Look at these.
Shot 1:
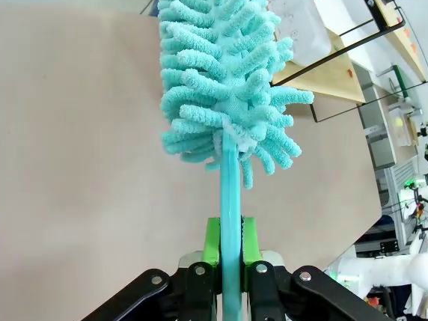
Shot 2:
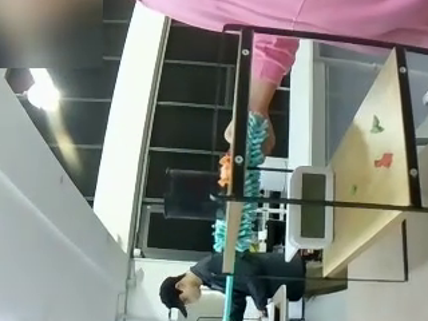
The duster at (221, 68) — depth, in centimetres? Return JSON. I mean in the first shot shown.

{"result_cm": 12.8}

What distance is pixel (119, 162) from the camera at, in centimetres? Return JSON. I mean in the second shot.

{"result_cm": 524.2}

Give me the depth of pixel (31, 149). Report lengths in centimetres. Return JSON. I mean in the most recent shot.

{"result_cm": 352.2}

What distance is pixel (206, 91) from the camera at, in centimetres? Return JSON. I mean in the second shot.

{"result_cm": 562.5}

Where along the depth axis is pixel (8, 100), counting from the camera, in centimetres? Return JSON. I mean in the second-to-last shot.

{"result_cm": 28.8}

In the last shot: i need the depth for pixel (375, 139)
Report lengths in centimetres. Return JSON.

{"result_cm": 58.3}

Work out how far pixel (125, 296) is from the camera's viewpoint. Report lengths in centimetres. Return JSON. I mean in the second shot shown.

{"result_cm": 539.8}

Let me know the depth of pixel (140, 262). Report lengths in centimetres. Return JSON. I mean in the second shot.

{"result_cm": 541.4}

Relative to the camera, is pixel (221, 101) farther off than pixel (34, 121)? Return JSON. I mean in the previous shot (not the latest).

{"result": false}

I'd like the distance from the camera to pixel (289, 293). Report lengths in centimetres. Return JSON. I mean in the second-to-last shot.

{"result_cm": 9.2}

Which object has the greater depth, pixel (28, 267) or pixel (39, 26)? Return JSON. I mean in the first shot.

{"result": "pixel (39, 26)"}

